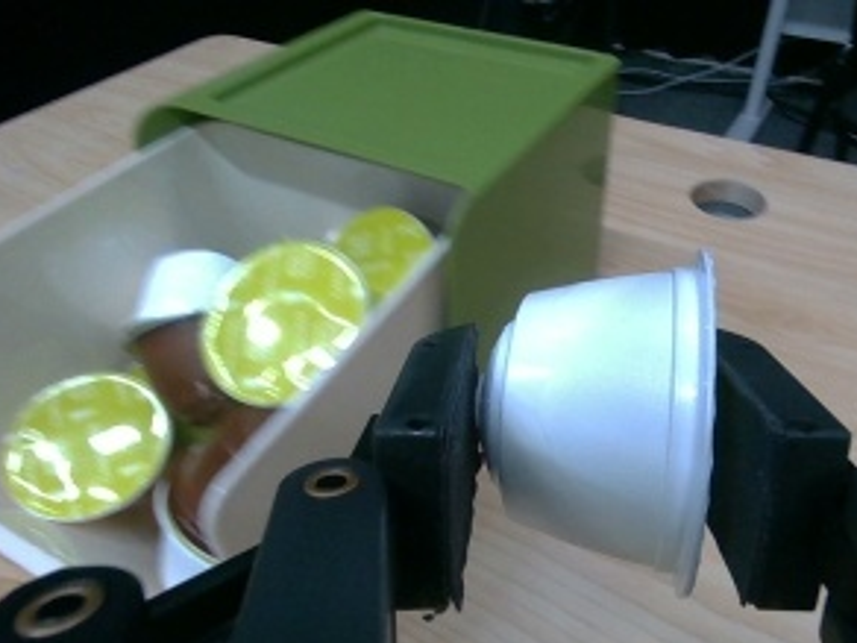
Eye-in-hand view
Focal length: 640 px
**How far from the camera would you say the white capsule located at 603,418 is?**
Approximately 85 millimeters.

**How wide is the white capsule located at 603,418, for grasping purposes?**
Around 32 millimeters, I'd say.

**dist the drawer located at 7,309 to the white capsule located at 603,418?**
Approximately 223 millimeters.

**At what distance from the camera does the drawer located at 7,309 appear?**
It's 211 millimeters away.

